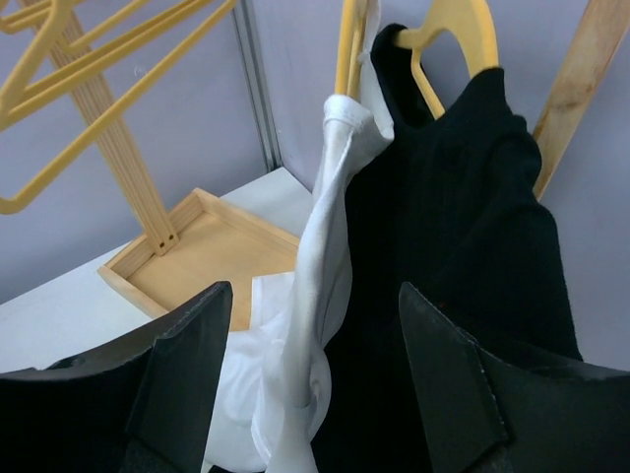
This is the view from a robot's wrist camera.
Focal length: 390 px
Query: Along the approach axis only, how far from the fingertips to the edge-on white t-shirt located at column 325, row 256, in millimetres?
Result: 19 millimetres
